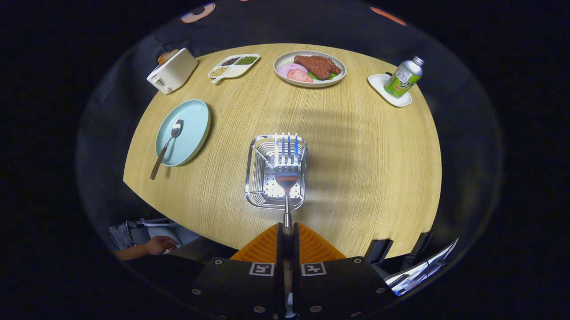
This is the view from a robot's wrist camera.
the pale blue round plate located at (194, 124) depth estimate ... 0.309 meters
range to the steel spoon located at (168, 144) ... 0.307 meters
the point at (222, 68) or the point at (349, 180) farther away ... The point at (222, 68)
shallower of the point at (379, 174) and the point at (300, 264) ... The point at (300, 264)
the point at (252, 132) depth ... 0.298 meters
the point at (319, 246) depth estimate ... 0.096 meters
the point at (372, 172) camera distance ... 0.262 meters
